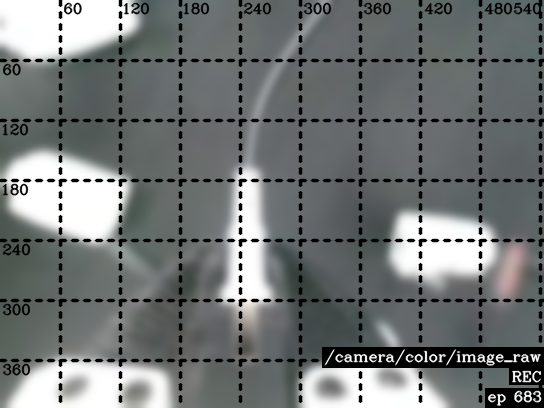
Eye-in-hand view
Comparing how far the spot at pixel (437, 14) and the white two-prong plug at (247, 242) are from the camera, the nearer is the white two-prong plug at (247, 242).
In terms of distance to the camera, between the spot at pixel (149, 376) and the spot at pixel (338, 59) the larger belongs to the spot at pixel (338, 59).
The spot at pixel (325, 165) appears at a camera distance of 205 millimeters.
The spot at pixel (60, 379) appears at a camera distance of 73 millimeters.
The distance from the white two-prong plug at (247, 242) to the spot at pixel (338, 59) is 113 millimeters.
